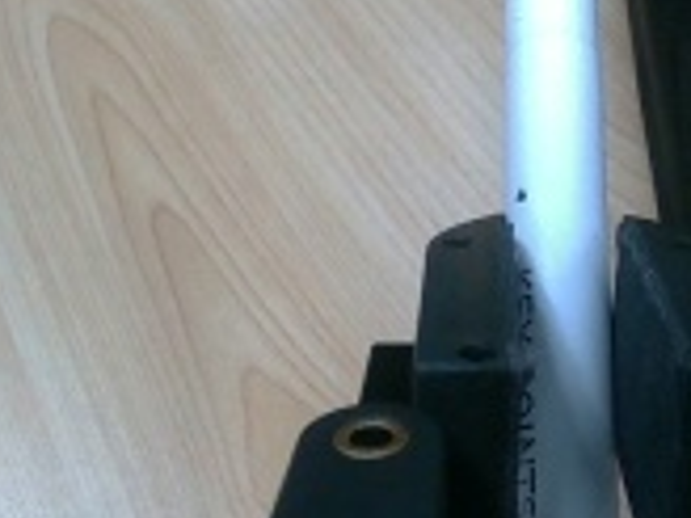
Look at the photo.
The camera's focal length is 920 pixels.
The camera depth at point x=94, y=360 is 0.238 m.
The camera depth at point x=56, y=440 is 0.227 m.
The camera depth at point x=309, y=18 is 0.302 m.
